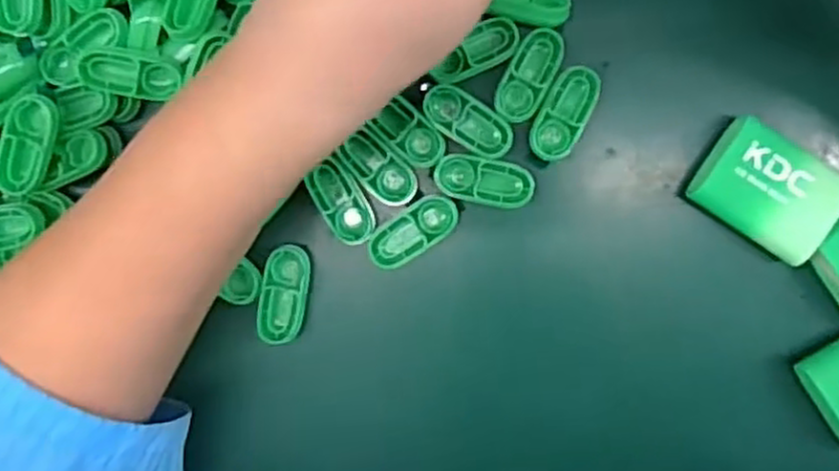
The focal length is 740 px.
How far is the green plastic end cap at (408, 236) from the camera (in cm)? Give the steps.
Edge pixels: (372, 260), (455, 203)
True span ≈ 3.6 cm
Apparent span = √((455 − 372)² + (260 − 203)²) = 101 px
Depth = focal length × true span / apparent span = 740 × 3.6 / 101 = 26.4 cm
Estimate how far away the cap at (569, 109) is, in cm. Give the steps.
Edge pixels: (589, 68), (540, 161)
True span ≈ 3.7 cm
Apparent span = √((589 − 540)² + (161 − 68)²) = 105 px
Depth = focal length × true span / apparent span = 740 × 3.7 / 105 = 26.1 cm
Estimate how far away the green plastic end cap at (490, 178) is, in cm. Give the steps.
Edge pixels: (432, 173), (535, 190)
True span ≈ 3.6 cm
Apparent span = √((535 − 432)² + (190 − 173)²) = 104 px
Depth = focal length × true span / apparent span = 740 × 3.6 / 104 = 25.6 cm
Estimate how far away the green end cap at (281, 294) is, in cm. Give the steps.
Edge pixels: (293, 244), (275, 345)
True span ≈ 3.7 cm
Apparent span = √((293 − 275)² + (345 − 244)²) = 103 px
Depth = focal length × true span / apparent span = 740 × 3.7 / 103 = 26.6 cm
